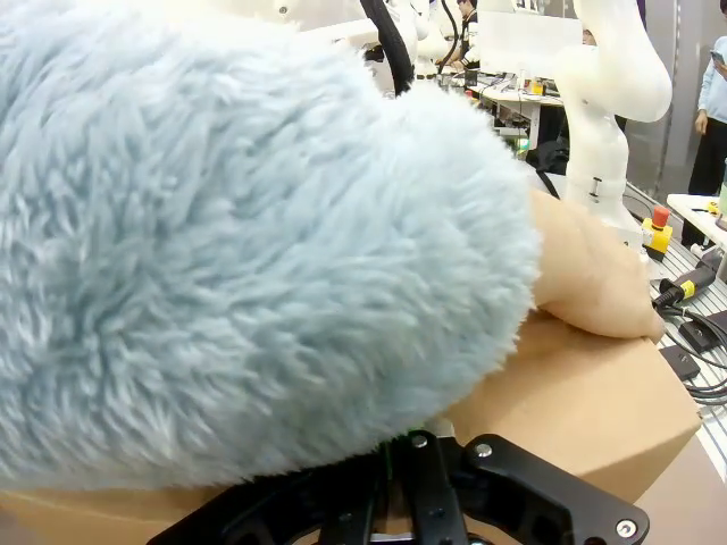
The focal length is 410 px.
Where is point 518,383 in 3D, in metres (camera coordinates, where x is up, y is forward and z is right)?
(-0.047, 0.171, 0.071)

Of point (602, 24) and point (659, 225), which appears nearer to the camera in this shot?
point (602, 24)

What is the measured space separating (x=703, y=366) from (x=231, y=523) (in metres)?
0.677

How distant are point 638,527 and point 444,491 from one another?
0.148 ft

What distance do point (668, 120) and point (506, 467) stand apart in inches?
154.03

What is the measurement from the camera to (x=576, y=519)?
66 mm

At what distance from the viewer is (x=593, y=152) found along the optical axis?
0.581m

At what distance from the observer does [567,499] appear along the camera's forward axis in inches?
2.87

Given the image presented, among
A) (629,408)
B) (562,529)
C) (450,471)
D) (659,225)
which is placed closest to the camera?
(562,529)

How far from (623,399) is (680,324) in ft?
1.848

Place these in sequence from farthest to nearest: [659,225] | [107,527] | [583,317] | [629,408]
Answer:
[659,225] > [583,317] > [629,408] > [107,527]

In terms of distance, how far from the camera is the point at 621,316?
0.576 ft

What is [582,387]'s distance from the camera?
16.5 cm

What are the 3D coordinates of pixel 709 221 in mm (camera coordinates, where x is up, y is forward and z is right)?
(131, 707, 815)

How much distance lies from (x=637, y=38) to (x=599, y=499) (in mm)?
632

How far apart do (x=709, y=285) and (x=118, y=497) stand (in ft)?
3.068

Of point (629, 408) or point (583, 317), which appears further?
point (583, 317)

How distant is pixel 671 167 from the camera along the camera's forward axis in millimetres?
2795

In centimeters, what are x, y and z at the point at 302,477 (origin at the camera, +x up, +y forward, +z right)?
(-4.5, 8.5, -1.3)

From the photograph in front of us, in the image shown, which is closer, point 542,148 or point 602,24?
point 602,24

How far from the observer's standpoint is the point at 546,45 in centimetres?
180.3

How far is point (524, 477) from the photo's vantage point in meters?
0.083

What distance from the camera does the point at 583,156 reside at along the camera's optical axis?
0.598 m
